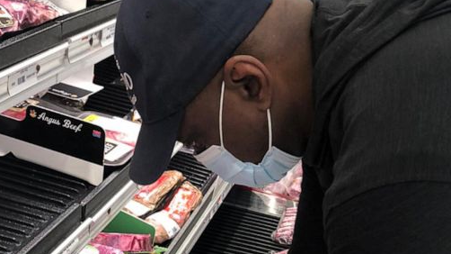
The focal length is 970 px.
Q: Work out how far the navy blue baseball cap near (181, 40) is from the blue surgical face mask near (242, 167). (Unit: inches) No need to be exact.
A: 10 inches
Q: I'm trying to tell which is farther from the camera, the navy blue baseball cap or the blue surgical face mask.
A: the blue surgical face mask
